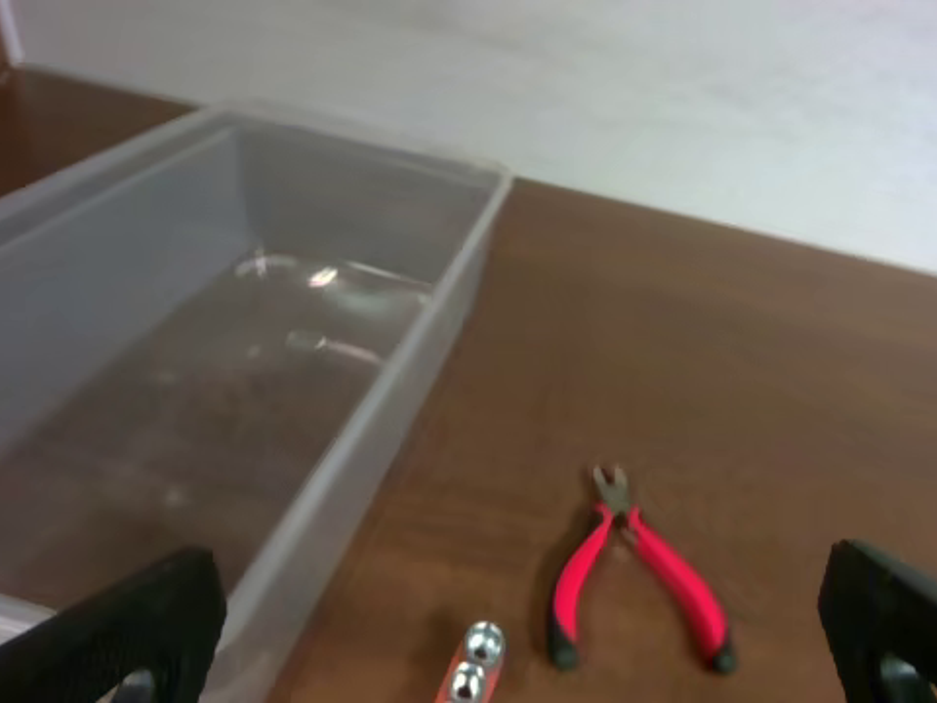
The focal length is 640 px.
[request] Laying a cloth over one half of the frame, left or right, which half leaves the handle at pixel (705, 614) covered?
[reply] right
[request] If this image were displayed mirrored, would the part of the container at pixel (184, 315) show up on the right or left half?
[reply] right
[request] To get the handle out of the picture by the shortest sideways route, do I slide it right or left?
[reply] right
